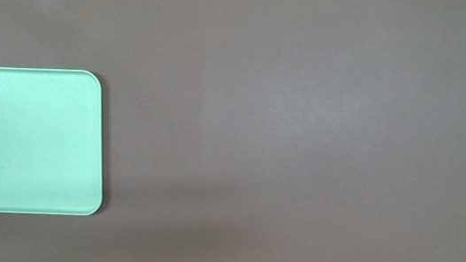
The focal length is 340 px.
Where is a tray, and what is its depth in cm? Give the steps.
Location: (34, 161)
Endpoints: (33, 69), (33, 213)
Span in pixels = 213 − 69 = 144 px
Real span ≈ 26.6 cm
Depth = focal length × real span ÷ span in pixels = 340 × 26.6 ÷ 144 = 62.8 cm
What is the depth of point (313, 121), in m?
0.62
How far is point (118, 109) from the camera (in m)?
0.62
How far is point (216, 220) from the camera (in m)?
0.64
